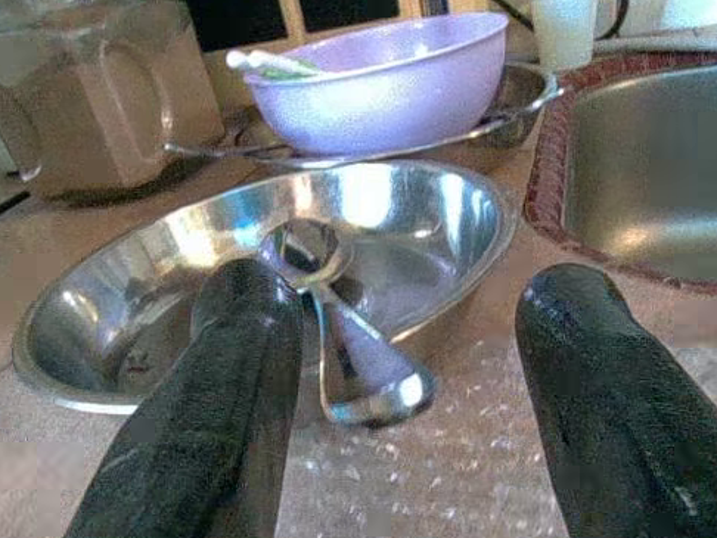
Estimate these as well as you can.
- Need the closer of the purple bowl at (382, 78) and the surface at (126, 187) to the camera.
- The purple bowl at (382, 78)
- does the surface at (108, 205) exceed 0.2 m in distance from the camera
(yes/no)
- Yes
- In terms of distance to the camera, which is greater: the surface at (118, 271) or the surface at (31, 155)?
- The surface at (31, 155)
- In this picture, how far from the camera is the surface at (524, 215) in metres?
- 0.248 m
- What's the camera depth reading for the surface at (561, 391) in metres?
- 0.082 m
- Camera distance of the surface at (40, 152) in metres?
- 0.379 m
- how far is it the surface at (118, 271) to the purple bowl at (382, 78)
Report lengths in metres.
- 0.139 m
- What's the spatial distance between the surface at (108, 205) and the surface at (31, 155) in metres?
- 0.058 m
